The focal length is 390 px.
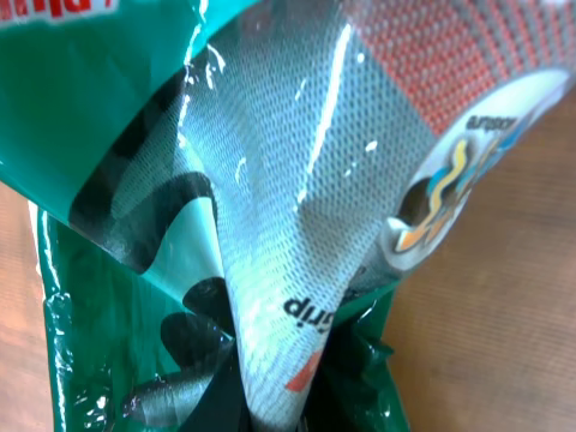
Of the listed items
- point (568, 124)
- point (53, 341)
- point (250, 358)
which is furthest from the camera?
point (53, 341)

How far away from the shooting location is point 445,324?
145mm

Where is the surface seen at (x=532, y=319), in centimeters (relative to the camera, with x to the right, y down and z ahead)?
(8.4, 3.6, 13.7)

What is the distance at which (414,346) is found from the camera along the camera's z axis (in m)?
0.150

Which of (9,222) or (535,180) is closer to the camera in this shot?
(535,180)

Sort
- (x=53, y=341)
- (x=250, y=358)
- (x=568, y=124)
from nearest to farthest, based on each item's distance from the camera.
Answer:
(x=250, y=358), (x=568, y=124), (x=53, y=341)

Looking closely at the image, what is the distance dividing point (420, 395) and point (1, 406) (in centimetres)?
24.2

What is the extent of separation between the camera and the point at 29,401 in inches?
8.64

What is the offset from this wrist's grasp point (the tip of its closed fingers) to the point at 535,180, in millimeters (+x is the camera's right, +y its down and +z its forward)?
(86, -46, 37)

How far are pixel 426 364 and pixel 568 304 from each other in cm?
5.2

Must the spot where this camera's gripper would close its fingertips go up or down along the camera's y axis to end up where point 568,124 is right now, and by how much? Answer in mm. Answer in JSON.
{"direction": "up", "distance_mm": 64}

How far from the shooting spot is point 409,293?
0.148 metres

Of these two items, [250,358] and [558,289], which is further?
[558,289]

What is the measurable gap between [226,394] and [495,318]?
0.369 ft

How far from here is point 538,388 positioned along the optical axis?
13.9 centimetres

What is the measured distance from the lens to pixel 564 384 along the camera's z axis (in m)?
0.136

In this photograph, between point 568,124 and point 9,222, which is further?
point 9,222

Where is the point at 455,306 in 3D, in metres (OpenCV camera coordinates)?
(0.061, 0.033, 0.144)

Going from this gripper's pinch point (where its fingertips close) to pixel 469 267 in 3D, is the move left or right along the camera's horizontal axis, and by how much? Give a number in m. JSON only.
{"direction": "right", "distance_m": 0.069}

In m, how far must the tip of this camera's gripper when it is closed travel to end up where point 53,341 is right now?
0.171

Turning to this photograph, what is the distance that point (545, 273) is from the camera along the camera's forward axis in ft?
0.439

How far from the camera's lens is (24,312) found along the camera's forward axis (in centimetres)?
21.3

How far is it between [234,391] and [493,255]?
10.9cm

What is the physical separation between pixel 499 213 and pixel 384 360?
69mm

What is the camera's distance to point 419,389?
0.151 m

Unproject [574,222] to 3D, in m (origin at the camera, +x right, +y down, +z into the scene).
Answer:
(0.093, 0.002, 0.130)

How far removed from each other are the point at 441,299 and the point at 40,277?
200 millimetres
